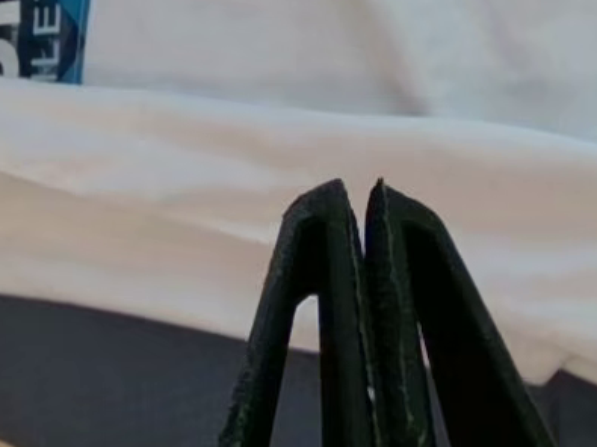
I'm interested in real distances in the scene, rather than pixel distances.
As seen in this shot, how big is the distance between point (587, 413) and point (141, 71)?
23.2 centimetres

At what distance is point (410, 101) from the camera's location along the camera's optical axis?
1.104 ft

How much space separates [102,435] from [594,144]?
0.877ft

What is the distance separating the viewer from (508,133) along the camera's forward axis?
0.955ft

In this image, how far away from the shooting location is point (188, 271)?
0.38 m

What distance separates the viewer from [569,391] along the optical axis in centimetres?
30.6

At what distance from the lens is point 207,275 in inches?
14.85

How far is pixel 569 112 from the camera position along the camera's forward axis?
0.31 metres

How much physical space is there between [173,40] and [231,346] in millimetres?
132

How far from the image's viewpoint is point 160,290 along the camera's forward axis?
15.32 inches

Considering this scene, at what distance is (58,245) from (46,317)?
4.6cm

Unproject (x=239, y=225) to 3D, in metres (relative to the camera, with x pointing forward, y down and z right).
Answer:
(0.362, 0.001, -0.022)

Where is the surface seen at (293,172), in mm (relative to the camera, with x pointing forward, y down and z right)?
(345, -18, -1)

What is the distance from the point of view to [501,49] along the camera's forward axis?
12.69 inches

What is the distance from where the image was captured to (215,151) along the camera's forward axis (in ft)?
1.20

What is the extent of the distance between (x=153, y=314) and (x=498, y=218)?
15.9 centimetres

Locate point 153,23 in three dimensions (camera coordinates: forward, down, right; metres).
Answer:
(0.415, -0.086, -0.062)
